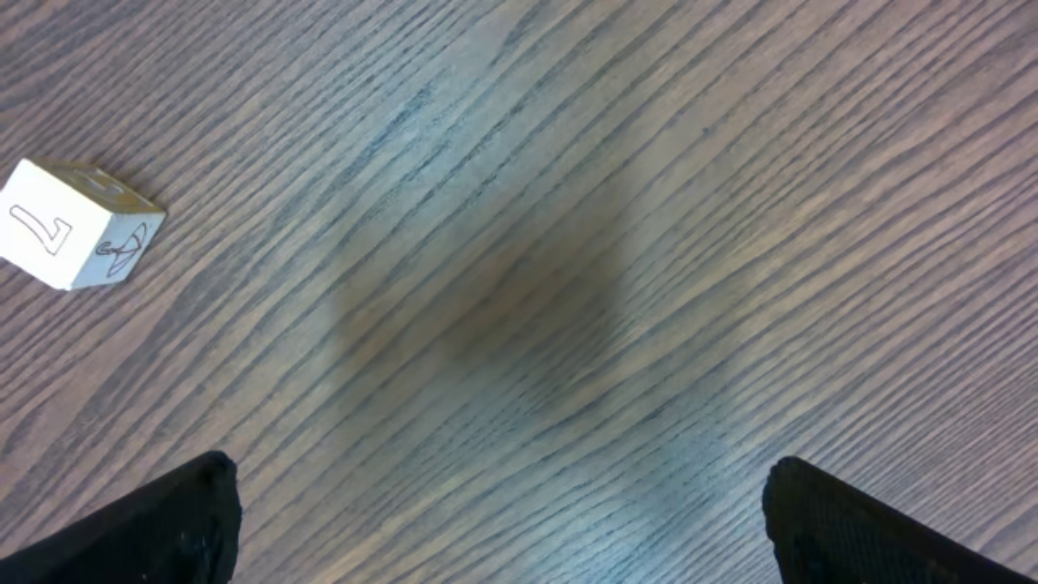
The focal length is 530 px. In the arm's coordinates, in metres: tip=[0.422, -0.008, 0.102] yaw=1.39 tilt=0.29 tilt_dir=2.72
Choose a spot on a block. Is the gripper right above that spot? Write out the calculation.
Block: at (81, 224)
Where the gripper would land: (494, 340)
Offset right in the image: about -0.128 m
Offset up in the image: about 0.045 m
Image right, in the arm's axes = (cos(yaw), sin(yaw)) = (cos(1.39), sin(1.39)) = (0.180, 0.984)
Image up, in the arm's axes = (-sin(yaw), cos(yaw)) = (-0.984, 0.180)
Move = offset right * image right + offset up * image up = -0.128 * (0.180, 0.984) + 0.045 * (-0.984, 0.180) = (-0.067, -0.118) m
New position = tip + move = (0.422, -0.008) + (-0.067, -0.118) = (0.355, -0.126) m
Length of the move = sqrt((-0.067)^2 + (-0.118)^2) = 0.136 m
Lined up (within 0.02 m)? 0.136 >= 0.02, so no
